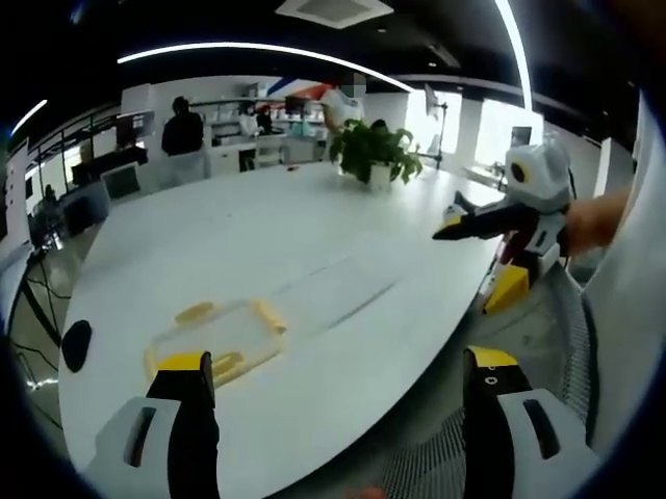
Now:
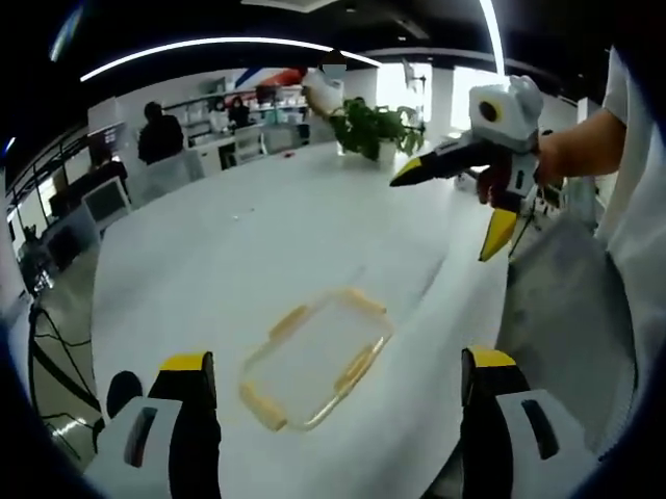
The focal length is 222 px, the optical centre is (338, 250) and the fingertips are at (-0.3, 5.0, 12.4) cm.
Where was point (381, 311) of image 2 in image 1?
[276, 329]
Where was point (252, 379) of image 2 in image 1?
[154, 355]
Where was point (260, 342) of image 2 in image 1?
[168, 326]
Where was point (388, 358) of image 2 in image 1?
[263, 373]
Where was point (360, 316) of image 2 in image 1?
[259, 328]
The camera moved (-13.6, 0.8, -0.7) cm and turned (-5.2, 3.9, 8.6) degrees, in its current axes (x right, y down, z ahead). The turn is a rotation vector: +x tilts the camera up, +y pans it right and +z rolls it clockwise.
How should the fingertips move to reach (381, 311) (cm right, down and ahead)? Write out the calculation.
Match in image 1: (276, 329)
Lens distortion: small
Corrected for the turn = (276, 329) rotated by (5.2, -3.9, -8.6) degrees = (273, 318)
Shift in x = 273 − 381 = -108 px
Pixels from centre = 273 − 338 = -65 px
Depth = (focal length × move right − pixels from centre × move ahead) ÷ shift = (222 × (-13.6) − (-65) × (-0.7)) ÷ (-108) = (-3019.2 − 45.5) ÷ (-108) = -3064.7 ÷ (-108) = 28.4 cm
Right of the camera ≈ 5.7 cm
Down from the camera ≈ 8.1 cm
From the fingertips = (right, down, depth) − fingertips = (5.7, 8.1, 28.4) − (-0.3, 5.0, 12.4) = (6.0, 3.1, 16.0) cm
If I closed now, would that point be between the fingertips? no
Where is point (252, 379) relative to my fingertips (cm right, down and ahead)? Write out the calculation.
Match in image 1: (154, 355)
Lens distortion: too large to triangulate
Depth ≈ 20.3 cm
Right of the camera ≈ -9.7 cm
Down from the camera ≈ 14.5 cm
From the fingertips = (right, down, depth) − fingertips = (-9.7, 14.5, 20.3) − (-0.3, 5.0, 12.4) = (-9.4, 9.5, 7.9) cm
If I closed now, would that point be between the fingertips? no
